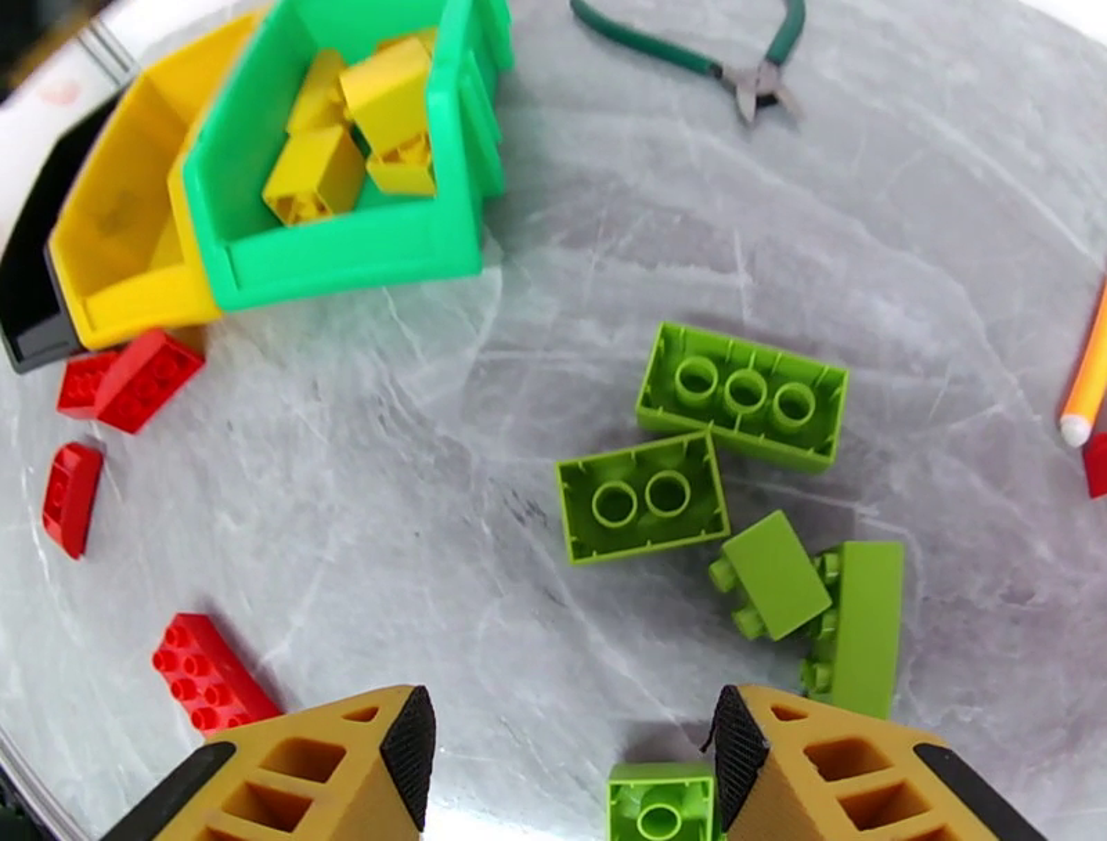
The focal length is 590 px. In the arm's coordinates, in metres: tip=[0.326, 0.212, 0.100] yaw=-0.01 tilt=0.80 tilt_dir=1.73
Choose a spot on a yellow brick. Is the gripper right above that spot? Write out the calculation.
Yellow brick: at (386, 86)
Spot straight below the gripper: (624, 663)
Offset right in the picture ≈ -0.079 m
Offset up in the picture ≈ 0.207 m
Picture right, in the arm's axes = (cos(yaw), sin(yaw)) = (cos(-0.01), sin(-0.01)) = (1.000, -0.010)
Picture up, in the arm's axes = (-sin(yaw), cos(yaw)) = (0.010, 1.000)
Move = offset right × picture right + offset up × picture up = -0.079 × (1.000, -0.010) + 0.207 × (0.010, 1.000) = (-0.077, 0.208) m
Target = tip + move = (0.326, 0.212) + (-0.077, 0.208) = (0.249, 0.420) m
Distance to move = √((-0.077)² + 0.208²) = 0.222 m
Lined up (within 0.02 m)? 0.222 ≥ 0.02, so no
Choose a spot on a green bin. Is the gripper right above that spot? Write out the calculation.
Green bin: at (393, 238)
Spot straight below the gripper: (624, 663)
Offset right in the picture ≈ -0.073 m
Offset up in the picture ≈ 0.141 m
Picture right, in the arm's axes = (cos(yaw), sin(yaw)) = (cos(-0.01), sin(-0.01)) = (1.000, -0.010)
Picture up, in the arm's axes = (-sin(yaw), cos(yaw)) = (0.010, 1.000)
Move = offset right × picture right + offset up × picture up = -0.073 × (1.000, -0.010) + 0.141 × (0.010, 1.000) = (-0.072, 0.142) m
Target = tip + move = (0.326, 0.212) + (-0.072, 0.142) = (0.254, 0.354) m
Distance to move = √((-0.072)² + 0.142²) = 0.159 m
Lined up (within 0.02 m)? 0.159 ≥ 0.02, so no
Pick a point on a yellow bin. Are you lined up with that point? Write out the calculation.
Yellow bin: at (125, 255)
Spot straight below the gripper: (624, 663)
Offset right in the picture ≈ -0.272 m
Offset up in the picture ≈ 0.190 m
Picture right, in the arm's axes = (cos(yaw), sin(yaw)) = (cos(-0.01), sin(-0.01)) = (1.000, -0.010)
Picture up, in the arm's axes = (-sin(yaw), cos(yaw)) = (0.010, 1.000)
Move = offset right × picture right + offset up × picture up = -0.272 × (1.000, -0.010) + 0.190 × (0.010, 1.000) = (-0.270, 0.193) m
Target = tip + move = (0.326, 0.212) + (-0.270, 0.193) = (0.056, 0.405) m
Distance to move = √((-0.270)² + 0.193²) = 0.332 m
Lined up (within 0.02 m)? 0.332 ≥ 0.02, so no
